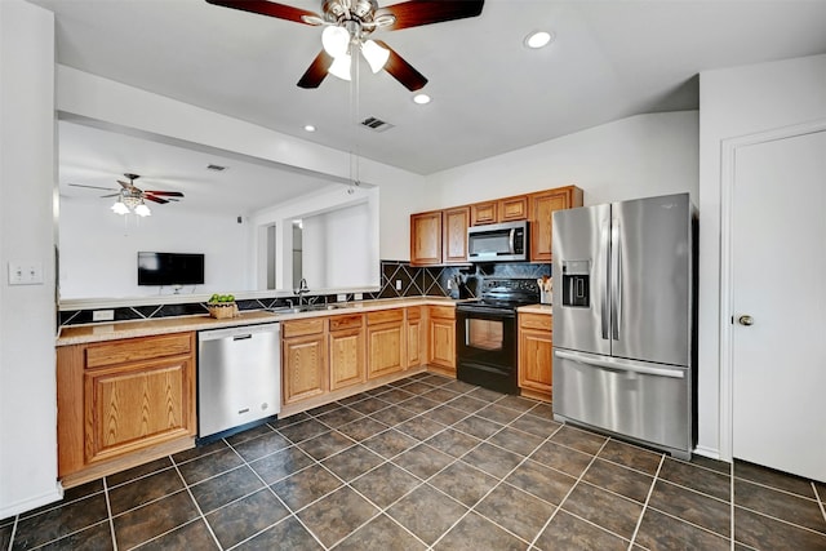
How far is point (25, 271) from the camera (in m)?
1.789
